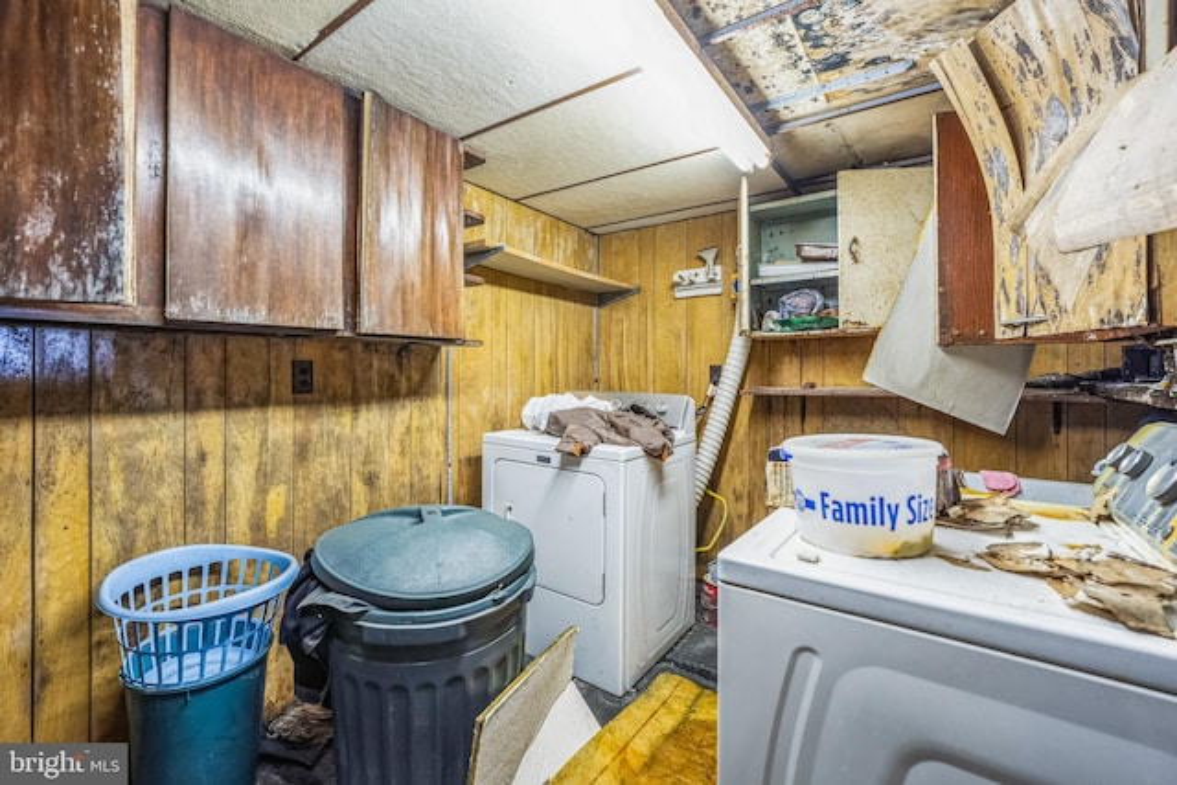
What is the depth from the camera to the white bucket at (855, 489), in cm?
87.2
